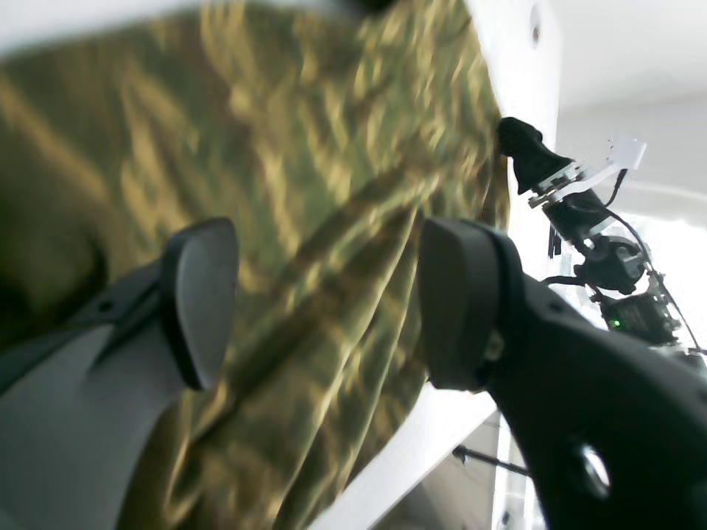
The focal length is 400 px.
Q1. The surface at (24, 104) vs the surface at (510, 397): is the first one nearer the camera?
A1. no

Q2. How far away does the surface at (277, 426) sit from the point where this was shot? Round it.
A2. Depth: 0.23 metres.

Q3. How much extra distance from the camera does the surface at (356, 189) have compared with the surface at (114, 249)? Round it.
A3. I'd say 0.13 metres.

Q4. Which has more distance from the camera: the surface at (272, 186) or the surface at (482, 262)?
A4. The surface at (272, 186) is deeper.

